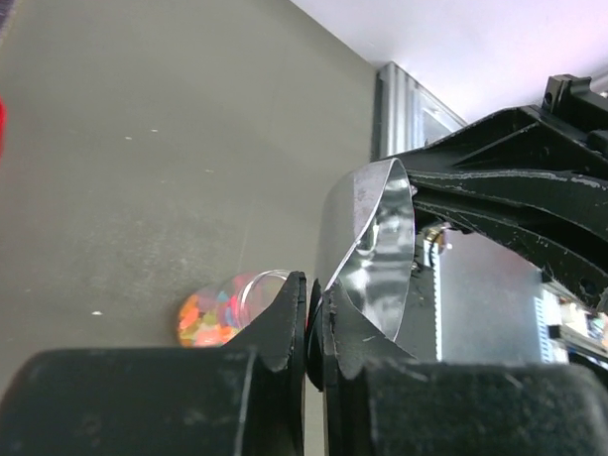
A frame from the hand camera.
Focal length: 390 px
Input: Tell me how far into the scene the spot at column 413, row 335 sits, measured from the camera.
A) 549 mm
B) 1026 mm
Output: A) 549 mm
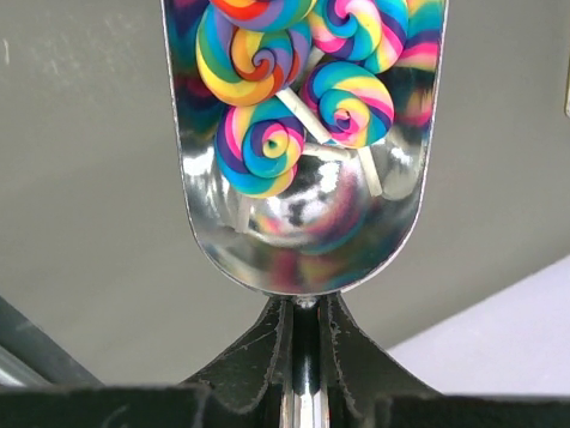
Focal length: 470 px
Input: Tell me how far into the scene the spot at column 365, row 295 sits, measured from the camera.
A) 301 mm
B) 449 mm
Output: B) 449 mm
